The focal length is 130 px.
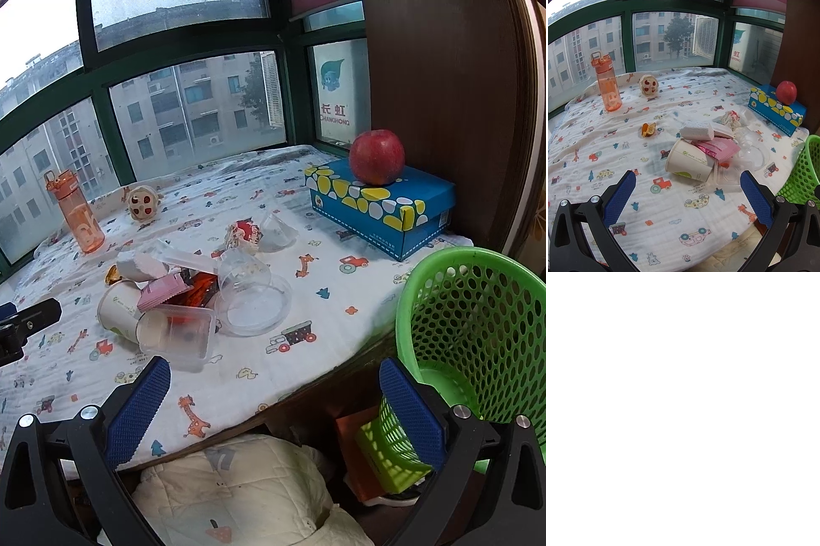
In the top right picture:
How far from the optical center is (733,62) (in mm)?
962

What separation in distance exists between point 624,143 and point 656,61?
21.46 inches

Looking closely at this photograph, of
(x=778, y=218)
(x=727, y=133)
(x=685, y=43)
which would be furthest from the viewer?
(x=685, y=43)

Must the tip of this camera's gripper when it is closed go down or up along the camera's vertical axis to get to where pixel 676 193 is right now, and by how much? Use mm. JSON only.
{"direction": "down", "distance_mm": 80}

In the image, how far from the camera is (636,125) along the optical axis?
37.9 centimetres

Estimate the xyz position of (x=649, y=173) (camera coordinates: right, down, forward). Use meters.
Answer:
(-0.076, 0.082, 0.270)

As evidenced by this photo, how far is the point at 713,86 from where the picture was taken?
59.1 cm

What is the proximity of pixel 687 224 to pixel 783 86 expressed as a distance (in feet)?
1.563

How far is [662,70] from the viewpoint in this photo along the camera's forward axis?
0.671m

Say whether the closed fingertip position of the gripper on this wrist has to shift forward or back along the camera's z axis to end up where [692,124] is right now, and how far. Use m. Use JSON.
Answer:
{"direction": "forward", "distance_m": 0.113}

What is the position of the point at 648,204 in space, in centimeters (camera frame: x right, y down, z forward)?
(-7.1, 13.3, 21.9)

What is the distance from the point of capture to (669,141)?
339mm

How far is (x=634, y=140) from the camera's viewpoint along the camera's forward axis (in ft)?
1.105

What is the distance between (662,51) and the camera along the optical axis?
61.7 centimetres

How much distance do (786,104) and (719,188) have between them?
0.364 metres

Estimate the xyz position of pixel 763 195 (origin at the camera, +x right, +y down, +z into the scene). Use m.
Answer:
(0.054, 0.040, 0.069)

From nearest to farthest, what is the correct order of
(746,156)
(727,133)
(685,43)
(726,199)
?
(726,199), (727,133), (746,156), (685,43)

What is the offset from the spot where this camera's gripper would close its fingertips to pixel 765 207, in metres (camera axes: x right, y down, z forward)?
(0.048, 0.012, -0.070)

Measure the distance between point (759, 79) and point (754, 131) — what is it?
97.0 centimetres

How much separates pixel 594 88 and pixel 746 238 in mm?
809

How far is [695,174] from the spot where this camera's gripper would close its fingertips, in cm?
10.8

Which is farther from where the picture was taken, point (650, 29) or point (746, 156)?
point (650, 29)

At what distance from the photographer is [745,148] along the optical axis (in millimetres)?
319

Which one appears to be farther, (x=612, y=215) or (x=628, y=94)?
(x=628, y=94)

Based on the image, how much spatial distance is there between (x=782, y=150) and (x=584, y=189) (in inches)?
21.70

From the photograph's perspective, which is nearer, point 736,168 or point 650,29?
point 736,168

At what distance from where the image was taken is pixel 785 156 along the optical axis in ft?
0.944
